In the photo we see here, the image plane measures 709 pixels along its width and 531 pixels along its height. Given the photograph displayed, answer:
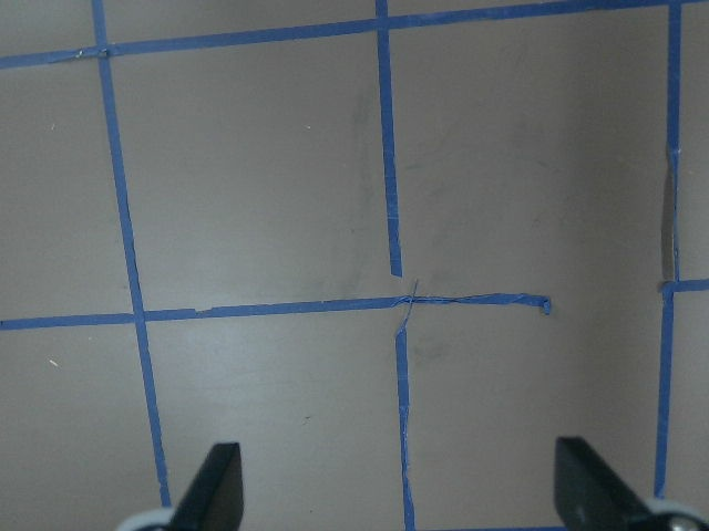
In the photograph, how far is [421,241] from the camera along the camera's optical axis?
45.5 cm

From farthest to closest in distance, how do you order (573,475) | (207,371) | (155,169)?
(207,371) > (155,169) > (573,475)

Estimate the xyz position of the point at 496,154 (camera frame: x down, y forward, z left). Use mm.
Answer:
(-96, 437, -120)

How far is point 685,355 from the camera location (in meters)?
0.460

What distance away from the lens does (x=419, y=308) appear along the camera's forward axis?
46.6cm

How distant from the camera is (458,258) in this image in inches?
17.93

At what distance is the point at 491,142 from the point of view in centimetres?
43.5

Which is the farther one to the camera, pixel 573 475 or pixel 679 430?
pixel 679 430

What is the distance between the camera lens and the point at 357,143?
442 mm

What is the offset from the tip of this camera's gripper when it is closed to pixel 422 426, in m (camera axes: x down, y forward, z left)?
(0.094, 0.327, -0.051)

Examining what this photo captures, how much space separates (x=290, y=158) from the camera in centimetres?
44.8

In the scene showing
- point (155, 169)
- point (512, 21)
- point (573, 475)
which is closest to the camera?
point (573, 475)

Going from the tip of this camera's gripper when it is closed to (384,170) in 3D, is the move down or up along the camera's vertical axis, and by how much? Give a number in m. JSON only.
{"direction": "up", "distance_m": 0.141}

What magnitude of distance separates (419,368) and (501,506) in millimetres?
162

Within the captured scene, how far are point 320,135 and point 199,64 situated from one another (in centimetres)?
11.8

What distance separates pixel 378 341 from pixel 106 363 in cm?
26.2

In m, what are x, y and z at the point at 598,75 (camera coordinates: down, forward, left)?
(-0.157, 0.420, -0.199)

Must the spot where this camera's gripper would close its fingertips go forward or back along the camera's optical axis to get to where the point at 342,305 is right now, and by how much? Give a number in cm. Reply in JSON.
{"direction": "forward", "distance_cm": 31.0}

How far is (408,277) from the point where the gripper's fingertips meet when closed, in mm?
307

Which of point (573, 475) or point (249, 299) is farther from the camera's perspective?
point (249, 299)

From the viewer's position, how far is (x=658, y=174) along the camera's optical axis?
43.2cm

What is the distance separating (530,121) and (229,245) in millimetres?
281

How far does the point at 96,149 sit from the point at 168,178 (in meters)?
0.069

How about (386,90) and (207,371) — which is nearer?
(386,90)

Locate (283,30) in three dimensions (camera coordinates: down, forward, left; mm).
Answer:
(-198, 428, 61)

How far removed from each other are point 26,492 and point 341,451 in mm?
333

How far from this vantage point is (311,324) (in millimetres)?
475
